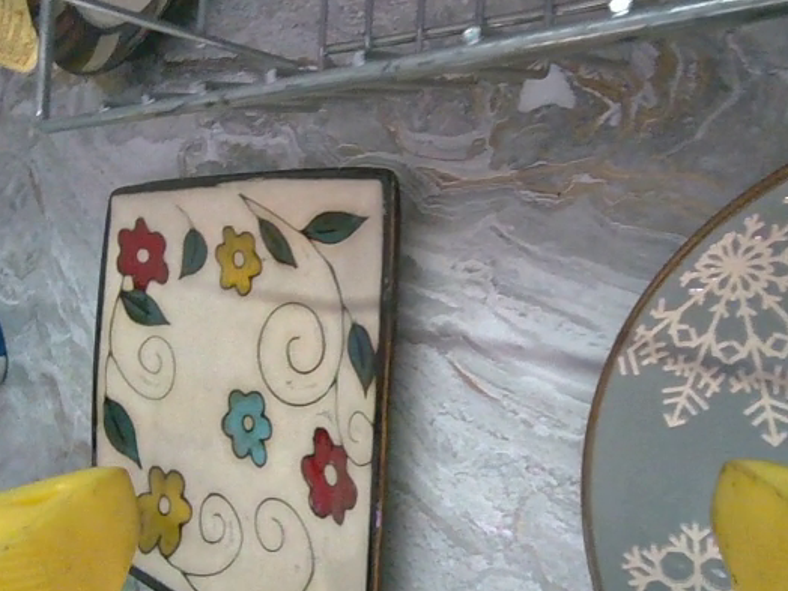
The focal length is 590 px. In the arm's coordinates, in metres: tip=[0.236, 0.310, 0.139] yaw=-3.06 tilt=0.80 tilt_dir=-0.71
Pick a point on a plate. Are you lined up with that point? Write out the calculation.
Plate: at (754, 352)
Where the gripper would land if lowered vertically: (628, 411)
Error right in the image ≈ 0.034 m
Error up in the image ≈ 0.017 m
Image right, in the arm's axes = (cos(yaw), sin(yaw)) = (cos(-3.06), sin(-3.06)) = (-0.997, -0.082)
Image up, in the arm's axes = (-sin(yaw), cos(yaw)) = (0.082, -0.997)
Move = error right · image right + error up · image up = 0.034 · (-0.997, -0.082) + 0.017 · (0.082, -0.997) = (-0.033, -0.020) m
New position = tip + move = (0.236, 0.310) + (-0.033, -0.020) = (0.203, 0.290) m
Length of the move = √((-0.033)² + (-0.020)²) = 0.039 m
Lined up (within 0.02 m)? 0.039 ≥ 0.02, so no
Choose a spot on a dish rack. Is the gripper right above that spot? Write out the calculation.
Dish rack: at (486, 45)
Where the gripper would land if lowered vertically: (628, 411)
Error right in the image ≈ 0.011 m, after correcting for the viewing angle (in raw pixels, the point is left of the landing spot)
Error up in the image ≈ 0.073 m
Image right, in the arm's axes = (cos(yaw), sin(yaw)) = (cos(-3.06), sin(-3.06)) = (-0.997, -0.082)
Image up, in the arm's axes = (-sin(yaw), cos(yaw)) = (0.082, -0.997)
Move = error right · image right + error up · image up = 0.011 · (-0.997, -0.082) + 0.073 · (0.082, -0.997) = (-0.005, -0.074) m
New position = tip + move = (0.236, 0.310) + (-0.005, -0.074) = (0.231, 0.236) m
Length of the move = √((-0.005)² + (-0.074)²) = 0.074 m
Lined up (within 0.02 m)? 0.074 ≥ 0.02, so no
